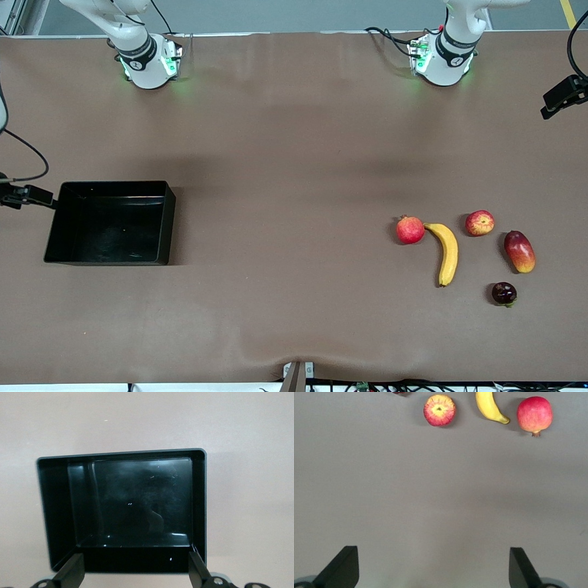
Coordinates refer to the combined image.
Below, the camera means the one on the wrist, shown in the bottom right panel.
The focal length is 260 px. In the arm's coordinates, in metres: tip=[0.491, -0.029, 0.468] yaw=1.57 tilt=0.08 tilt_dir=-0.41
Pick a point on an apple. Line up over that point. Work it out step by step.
Apple: pixel (439, 411)
Where the gripper would land: (451, 457)
Error right in the image: about -0.021 m
Error up in the image: about 0.109 m
Image right, in the arm's axes = (cos(yaw), sin(yaw)) = (cos(1.57), sin(1.57)) = (0.001, 1.000)
Image up, in the arm's axes = (-sin(yaw), cos(yaw)) = (-1.000, 0.001)
Move = error right * image right + error up * image up = -0.021 * (0.001, 1.000) + 0.109 * (-1.000, 0.001) = (-0.109, -0.021) m
Goal = tip + move = (0.491, -0.029) + (-0.109, -0.021) = (0.382, -0.050) m
Distance to move = sqrt((-0.109)^2 + (-0.021)^2) = 0.111 m
Lined up before the move (within 0.02 m)? 0.111 >= 0.02, so no
